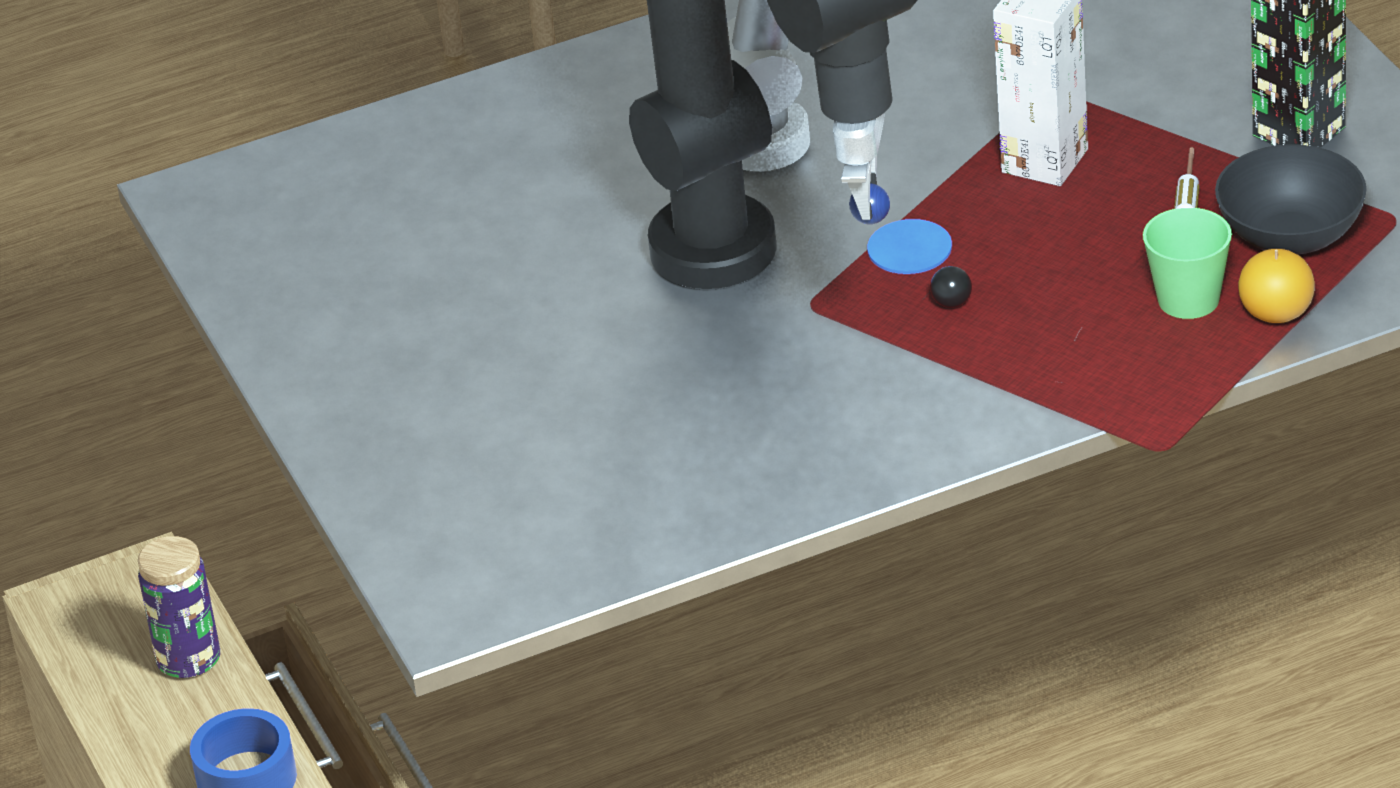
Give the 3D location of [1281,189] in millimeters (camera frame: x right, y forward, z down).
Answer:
(605, 5008, -213)

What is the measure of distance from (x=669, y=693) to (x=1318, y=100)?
1085 mm

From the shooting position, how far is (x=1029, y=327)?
16.053 feet

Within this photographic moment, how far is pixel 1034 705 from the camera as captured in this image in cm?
551.0

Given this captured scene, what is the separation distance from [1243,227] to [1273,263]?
3.45 inches

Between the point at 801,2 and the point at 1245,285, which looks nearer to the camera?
the point at 801,2

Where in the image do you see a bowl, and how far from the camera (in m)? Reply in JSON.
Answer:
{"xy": [1291, 197], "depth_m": 5.007}

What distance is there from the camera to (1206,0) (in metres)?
5.32

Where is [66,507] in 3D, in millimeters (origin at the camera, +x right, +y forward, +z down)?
(-780, 5928, 140)

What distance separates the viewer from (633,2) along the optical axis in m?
6.67

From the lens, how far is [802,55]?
529.9 centimetres

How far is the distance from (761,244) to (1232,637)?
91.6cm

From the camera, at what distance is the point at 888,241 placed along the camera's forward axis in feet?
16.46

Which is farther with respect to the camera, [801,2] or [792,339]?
[792,339]

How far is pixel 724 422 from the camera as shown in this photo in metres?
4.82

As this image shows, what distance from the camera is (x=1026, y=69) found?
16.386ft

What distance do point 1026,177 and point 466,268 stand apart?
599mm

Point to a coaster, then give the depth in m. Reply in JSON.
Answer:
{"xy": [909, 246], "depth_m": 5.007}

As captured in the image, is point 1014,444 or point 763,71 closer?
point 1014,444
